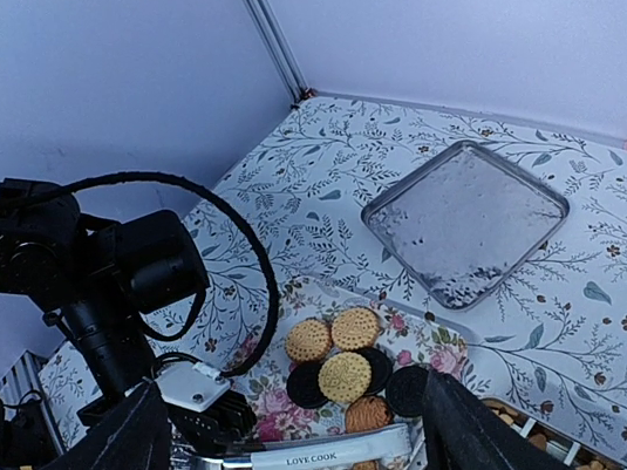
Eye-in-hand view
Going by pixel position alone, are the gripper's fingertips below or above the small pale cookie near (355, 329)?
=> below
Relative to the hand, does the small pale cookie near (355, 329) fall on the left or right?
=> right
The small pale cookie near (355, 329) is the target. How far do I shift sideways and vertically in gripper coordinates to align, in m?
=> right: 0.062 m and down: 0.183 m
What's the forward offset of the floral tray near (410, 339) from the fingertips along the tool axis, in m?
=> 0.194 m
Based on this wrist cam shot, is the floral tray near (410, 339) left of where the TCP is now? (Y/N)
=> N
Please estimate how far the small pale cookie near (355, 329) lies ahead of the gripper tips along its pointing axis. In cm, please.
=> 21.3 cm
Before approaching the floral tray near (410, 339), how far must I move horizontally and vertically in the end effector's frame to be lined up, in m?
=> right: 0.112 m and down: 0.181 m
